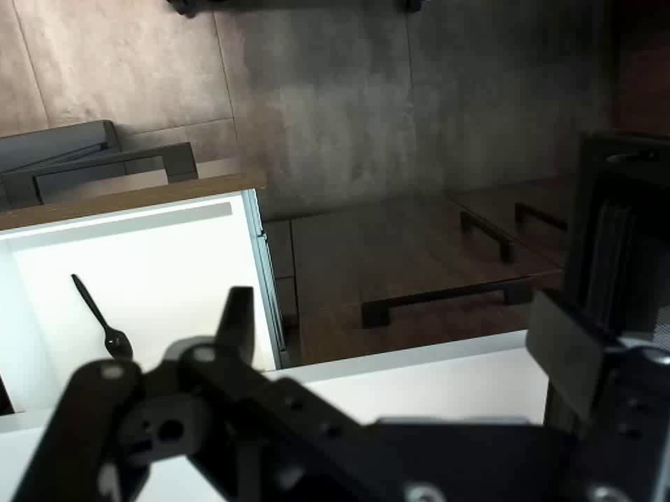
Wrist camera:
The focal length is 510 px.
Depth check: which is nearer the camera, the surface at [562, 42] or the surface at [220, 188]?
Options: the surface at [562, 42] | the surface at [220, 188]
the surface at [220, 188]
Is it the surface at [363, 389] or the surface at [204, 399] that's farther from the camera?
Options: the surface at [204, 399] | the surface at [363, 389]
the surface at [363, 389]
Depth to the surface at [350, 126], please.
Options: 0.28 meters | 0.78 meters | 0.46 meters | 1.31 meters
1.31 meters
